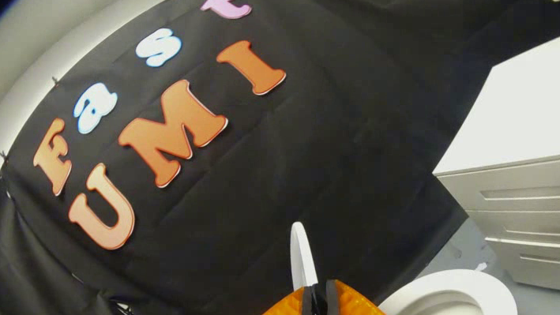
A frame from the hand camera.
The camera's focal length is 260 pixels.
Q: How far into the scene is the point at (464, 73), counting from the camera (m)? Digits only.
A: 1.044
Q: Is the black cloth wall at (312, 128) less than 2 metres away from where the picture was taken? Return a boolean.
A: true
